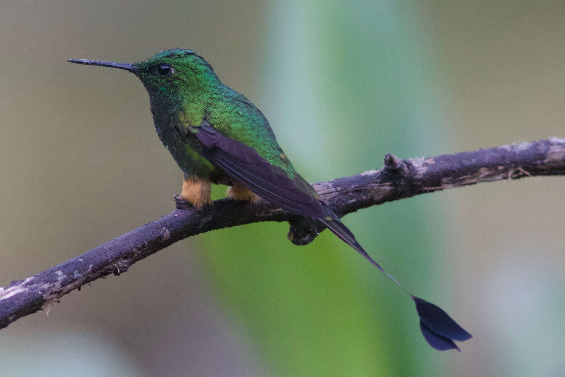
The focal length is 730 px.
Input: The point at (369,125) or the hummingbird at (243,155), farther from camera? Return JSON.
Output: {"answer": "point at (369,125)"}
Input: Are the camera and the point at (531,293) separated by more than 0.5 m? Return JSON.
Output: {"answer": false}
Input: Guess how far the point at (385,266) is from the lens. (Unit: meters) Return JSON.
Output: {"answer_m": 0.164}
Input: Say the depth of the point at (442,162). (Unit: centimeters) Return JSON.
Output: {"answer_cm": 16.0}
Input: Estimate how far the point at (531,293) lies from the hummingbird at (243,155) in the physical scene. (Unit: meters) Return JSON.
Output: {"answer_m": 0.091}
